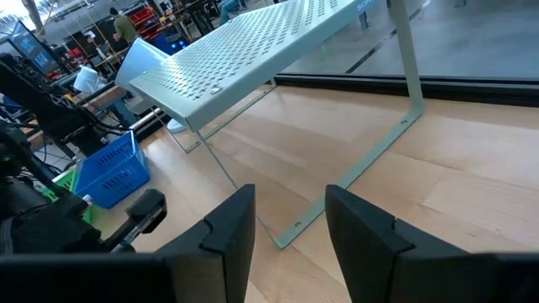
Along the gripper's pointing direction, how far is the fingertip plane from the blue basket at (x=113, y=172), in millimetres? Roughly is fine.
Around 304 millimeters
Which side of the fingers is the blue basket on, and how far over, in millimetres? Roughly is fine.
263 millimeters left
